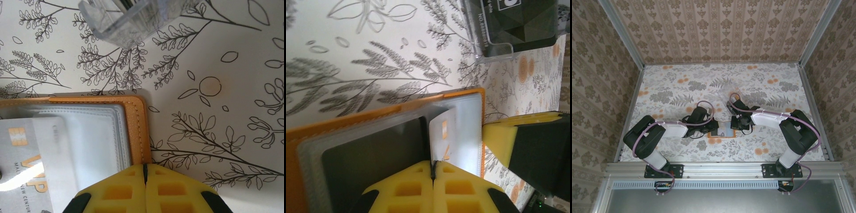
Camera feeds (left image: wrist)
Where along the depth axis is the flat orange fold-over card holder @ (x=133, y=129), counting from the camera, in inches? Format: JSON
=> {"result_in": 3.5}
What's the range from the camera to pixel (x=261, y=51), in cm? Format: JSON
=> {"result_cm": 6.5}
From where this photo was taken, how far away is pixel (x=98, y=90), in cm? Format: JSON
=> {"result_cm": 9.2}
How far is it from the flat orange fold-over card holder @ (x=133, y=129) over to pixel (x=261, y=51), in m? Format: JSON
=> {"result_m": 0.064}
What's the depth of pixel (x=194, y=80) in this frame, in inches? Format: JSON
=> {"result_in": 3.0}
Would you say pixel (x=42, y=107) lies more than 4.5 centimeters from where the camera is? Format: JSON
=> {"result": true}
